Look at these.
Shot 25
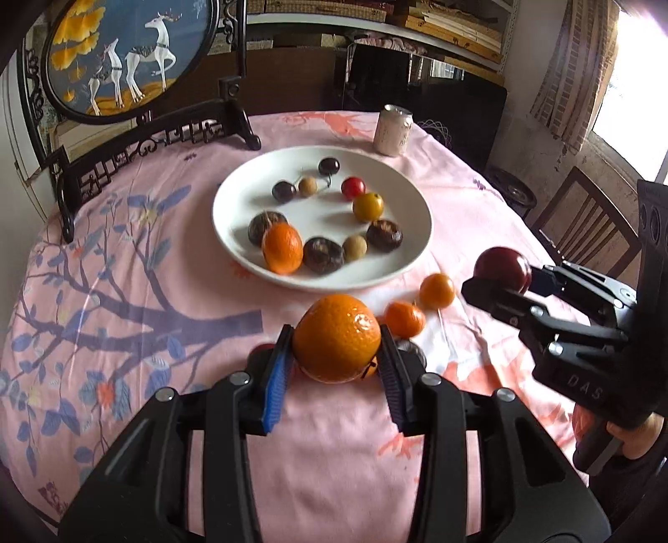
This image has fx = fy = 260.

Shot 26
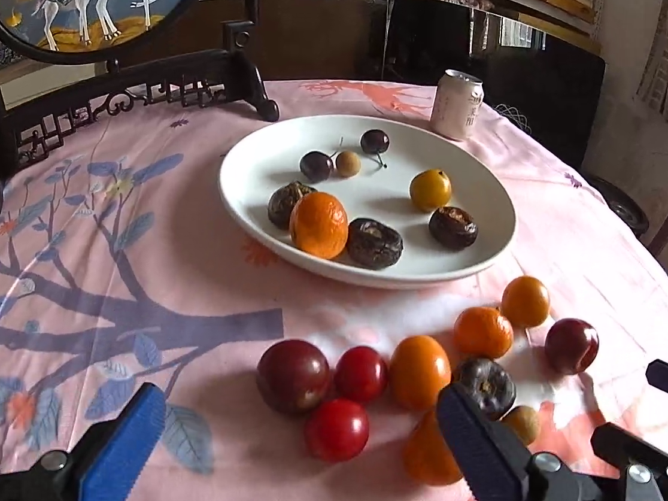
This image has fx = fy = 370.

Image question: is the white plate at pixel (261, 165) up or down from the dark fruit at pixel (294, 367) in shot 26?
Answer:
up
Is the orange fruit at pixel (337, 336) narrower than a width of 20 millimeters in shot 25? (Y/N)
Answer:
N.
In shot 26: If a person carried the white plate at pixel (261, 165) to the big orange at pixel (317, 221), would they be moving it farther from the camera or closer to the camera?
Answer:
closer
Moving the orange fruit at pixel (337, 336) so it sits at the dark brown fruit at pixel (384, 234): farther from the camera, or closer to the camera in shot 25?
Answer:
farther
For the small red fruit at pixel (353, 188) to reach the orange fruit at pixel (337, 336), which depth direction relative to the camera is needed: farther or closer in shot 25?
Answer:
closer
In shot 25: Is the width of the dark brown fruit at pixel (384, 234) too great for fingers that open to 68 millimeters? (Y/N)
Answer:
N.
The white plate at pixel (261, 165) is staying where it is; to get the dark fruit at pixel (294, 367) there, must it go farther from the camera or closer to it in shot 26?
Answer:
farther
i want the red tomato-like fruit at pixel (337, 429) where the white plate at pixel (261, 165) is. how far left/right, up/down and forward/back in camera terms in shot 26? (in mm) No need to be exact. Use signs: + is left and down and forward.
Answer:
53, -177, 174
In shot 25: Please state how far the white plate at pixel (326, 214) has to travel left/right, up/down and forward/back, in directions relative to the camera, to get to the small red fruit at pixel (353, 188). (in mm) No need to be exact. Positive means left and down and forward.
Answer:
-35, -34, 1
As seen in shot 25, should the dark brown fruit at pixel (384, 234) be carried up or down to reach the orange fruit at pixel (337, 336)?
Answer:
down
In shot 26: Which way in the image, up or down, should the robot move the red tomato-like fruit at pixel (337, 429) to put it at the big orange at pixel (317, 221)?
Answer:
up
